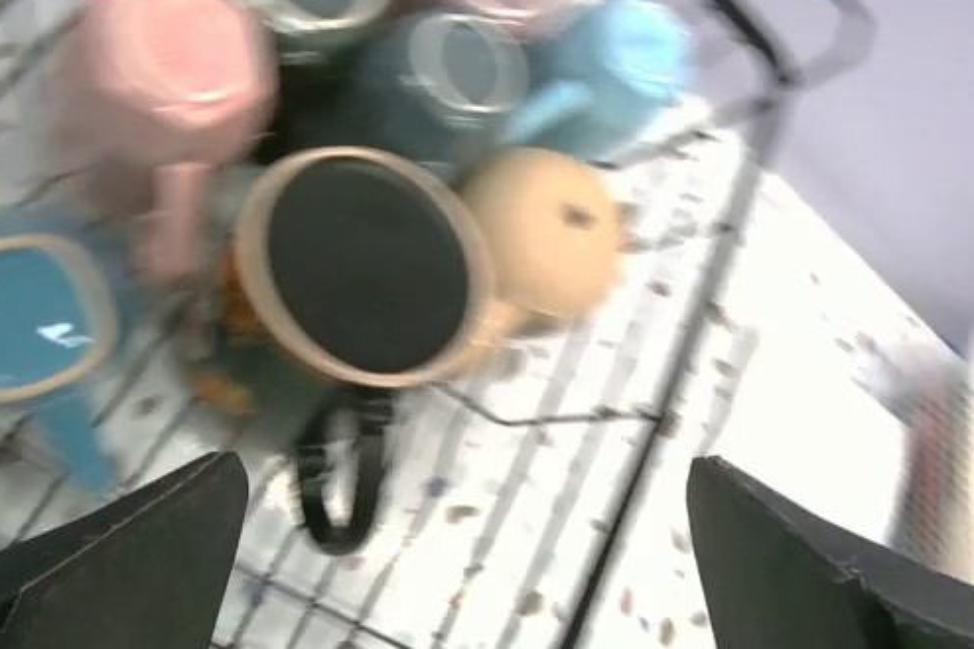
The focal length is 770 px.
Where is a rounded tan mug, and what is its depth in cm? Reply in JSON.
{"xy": [545, 225], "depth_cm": 37.3}
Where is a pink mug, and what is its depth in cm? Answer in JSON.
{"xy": [180, 58], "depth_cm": 27.1}
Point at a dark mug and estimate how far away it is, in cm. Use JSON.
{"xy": [357, 265], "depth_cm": 29.5}
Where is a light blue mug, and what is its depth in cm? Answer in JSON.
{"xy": [624, 48], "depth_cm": 38.9}
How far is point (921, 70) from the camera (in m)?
0.539
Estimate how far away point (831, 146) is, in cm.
62.9
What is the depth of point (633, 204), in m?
0.559
